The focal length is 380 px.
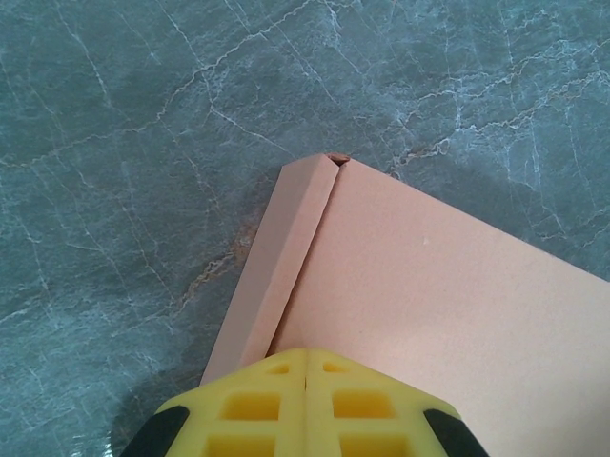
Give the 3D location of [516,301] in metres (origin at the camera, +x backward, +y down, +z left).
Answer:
(-0.115, 0.022, -0.066)

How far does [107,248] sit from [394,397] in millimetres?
93

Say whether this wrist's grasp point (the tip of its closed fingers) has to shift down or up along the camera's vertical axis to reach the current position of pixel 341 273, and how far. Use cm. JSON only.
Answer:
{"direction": "up", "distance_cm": 2.3}

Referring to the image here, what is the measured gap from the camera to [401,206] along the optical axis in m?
0.098

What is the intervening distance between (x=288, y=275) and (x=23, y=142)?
0.085 meters

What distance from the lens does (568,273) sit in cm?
12.0

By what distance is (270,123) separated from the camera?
127 millimetres

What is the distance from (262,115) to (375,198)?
0.176ft

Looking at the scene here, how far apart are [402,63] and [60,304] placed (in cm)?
14.3

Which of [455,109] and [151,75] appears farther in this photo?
[455,109]

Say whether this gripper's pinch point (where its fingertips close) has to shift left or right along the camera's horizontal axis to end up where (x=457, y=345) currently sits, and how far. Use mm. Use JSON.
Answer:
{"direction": "right", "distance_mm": 46}

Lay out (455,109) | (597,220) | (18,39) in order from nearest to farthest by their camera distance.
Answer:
(18,39), (455,109), (597,220)

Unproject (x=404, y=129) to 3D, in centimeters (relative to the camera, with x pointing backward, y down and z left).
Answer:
(-14.4, -3.9, -4.0)

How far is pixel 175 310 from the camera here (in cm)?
12.3

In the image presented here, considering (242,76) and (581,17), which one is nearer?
(242,76)

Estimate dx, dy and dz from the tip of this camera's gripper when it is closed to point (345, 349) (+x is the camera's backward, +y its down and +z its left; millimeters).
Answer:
(-5, -3, -11)

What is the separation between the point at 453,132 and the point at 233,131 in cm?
8.9

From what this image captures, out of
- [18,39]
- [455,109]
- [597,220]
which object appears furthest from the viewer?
[597,220]

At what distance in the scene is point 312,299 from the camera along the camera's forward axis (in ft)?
0.310

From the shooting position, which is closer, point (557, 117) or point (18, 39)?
point (18, 39)

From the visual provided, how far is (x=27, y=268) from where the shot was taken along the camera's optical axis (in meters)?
0.108

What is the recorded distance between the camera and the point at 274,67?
0.413 feet

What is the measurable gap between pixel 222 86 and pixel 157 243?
0.180 ft

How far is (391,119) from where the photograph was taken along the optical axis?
0.142m

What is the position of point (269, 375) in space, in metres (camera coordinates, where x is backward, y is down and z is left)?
(-0.077, 0.030, 0.006)

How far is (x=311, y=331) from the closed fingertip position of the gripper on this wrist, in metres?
0.009

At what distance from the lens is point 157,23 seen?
4.46 inches
